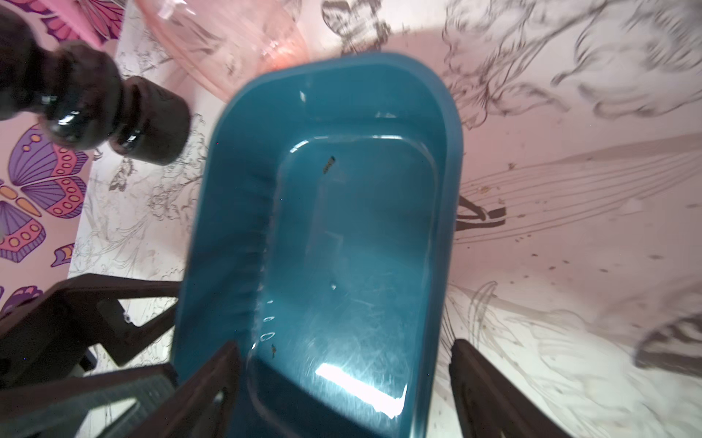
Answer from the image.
Say whether the glossy black vase at (64, 84) is less than 430 millimetres from the pincer tips.
Yes.
